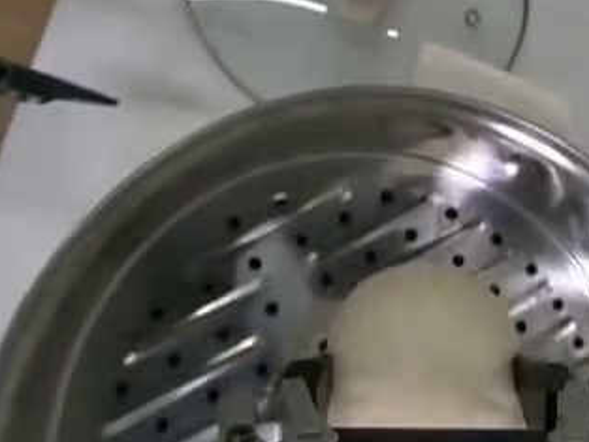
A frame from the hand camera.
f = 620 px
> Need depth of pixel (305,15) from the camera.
19 in.
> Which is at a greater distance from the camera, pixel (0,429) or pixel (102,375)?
Pixel (102,375).
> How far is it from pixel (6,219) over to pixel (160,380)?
9 in.
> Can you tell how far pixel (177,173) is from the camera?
9 in.
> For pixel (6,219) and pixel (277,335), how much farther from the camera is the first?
6 in.
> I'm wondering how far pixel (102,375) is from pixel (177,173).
4 in.
